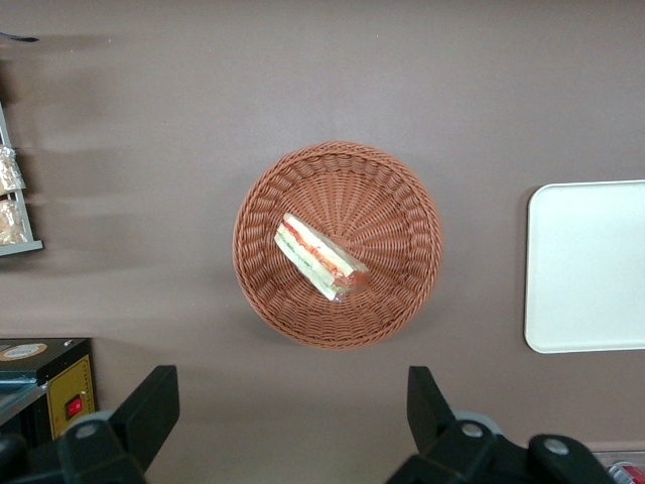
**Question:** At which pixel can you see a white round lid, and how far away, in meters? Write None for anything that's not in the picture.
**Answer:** None

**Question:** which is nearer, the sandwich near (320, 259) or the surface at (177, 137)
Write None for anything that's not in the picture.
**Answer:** the sandwich near (320, 259)

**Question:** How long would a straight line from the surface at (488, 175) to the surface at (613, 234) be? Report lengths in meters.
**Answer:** ~0.213 m

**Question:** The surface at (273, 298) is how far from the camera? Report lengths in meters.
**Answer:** ~0.584 m

